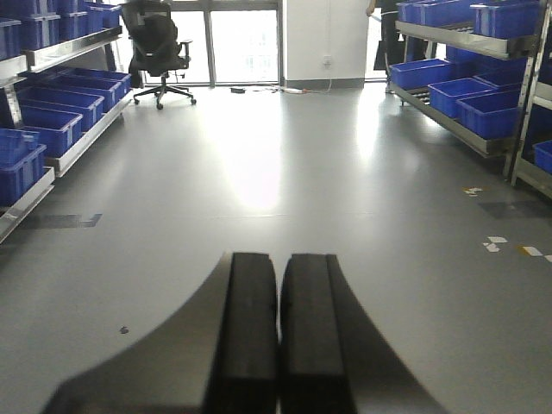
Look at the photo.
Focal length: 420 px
Estimate how far from the lens the spot at column 276, row 330 is. (in feet) Answer in a sentence.
Answer: The distance from the camera to the spot at column 276, row 330 is 0.3 feet.
What is the Euclidean distance between the spot at column 116, row 180 and the spot at column 134, row 142? (in feet) Answer in a sentence.
Answer: The spot at column 116, row 180 and the spot at column 134, row 142 are 2.4 feet apart.
In this picture, how far from the camera is the spot at column 50, row 323? (in feet) Answer in a sentence.
Answer: The camera sees the spot at column 50, row 323 at a depth of 4.7 feet.
Tell me by how much the spot at column 134, row 142 is farther from the camera than the spot at column 63, row 350. (in feet) Answer in a sentence.
Answer: The difference in camera distance, the spot at column 134, row 142 minus the spot at column 63, row 350, is 6.1 feet.
